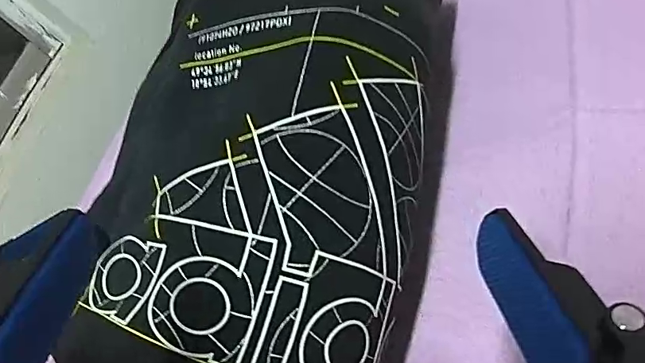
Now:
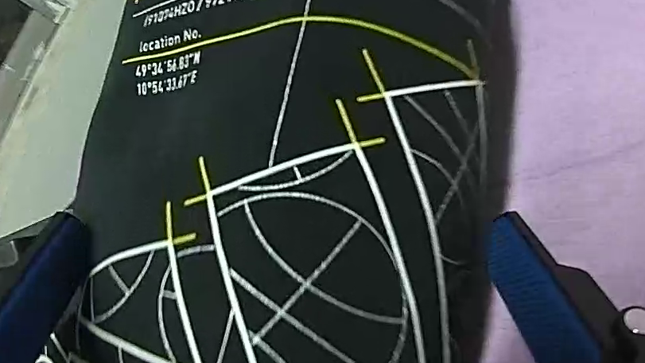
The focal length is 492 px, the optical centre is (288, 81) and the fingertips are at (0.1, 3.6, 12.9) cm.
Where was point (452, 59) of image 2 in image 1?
[401, 67]
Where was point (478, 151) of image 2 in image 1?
[417, 123]
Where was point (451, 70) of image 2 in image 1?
[400, 73]
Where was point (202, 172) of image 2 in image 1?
[249, 122]
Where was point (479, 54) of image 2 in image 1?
[419, 66]
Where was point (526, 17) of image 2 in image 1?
[461, 54]
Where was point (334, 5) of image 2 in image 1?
[330, 31]
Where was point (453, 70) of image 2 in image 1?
[402, 73]
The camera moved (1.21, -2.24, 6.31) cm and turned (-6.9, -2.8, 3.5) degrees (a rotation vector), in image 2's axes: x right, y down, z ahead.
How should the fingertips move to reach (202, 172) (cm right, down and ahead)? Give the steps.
Match in image 1: (249, 122)
Lens distortion: small
Corrected for the turn = (249, 122) rotated by (6.9, 2.8, -3.5) degrees = (274, 64)
Parallax in y = 64 - 172 = -108 px
Pixels from centre = 64 - 81 = -17 px
Depth = (focal length · move down - pixels from centre · move ahead) / parallax = (492 · (-2.24) - (-17) · 6.31) / (-108) = (-1102.08 - (-107.27)) / (-108) = -994.81 / (-108) = 9.2 cm
Right of the camera = (x - centre x) · depth / focal length = (202 - 288) · 9.2 / 492 = -1.6 cm
Down from the camera = (y - centre y) · depth / focal length = (172 - 81) · 9.2 / 492 = 1.7 cm
From the fingertips = (right, down, depth) - fingertips = (-1.6, 1.7, 9.2) - (0.1, 3.6, 12.9) = (-1.7, -1.9, -3.7) cm
Would the fingertips close on that exact spot? no
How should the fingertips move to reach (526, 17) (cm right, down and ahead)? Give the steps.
Match in image 1: (461, 54)
Lens distortion: too large to triangulate
Depth ≈ 14.2 cm
Right of the camera ≈ 7.5 cm
Down from the camera ≈ -2.0 cm
From the fingertips = (right, down, depth) - fingertips = (7.5, -2.0, 14.2) - (0.1, 3.6, 12.9) = (7.4, -5.6, 1.3) cm
Would the fingertips close on that exact spot? no
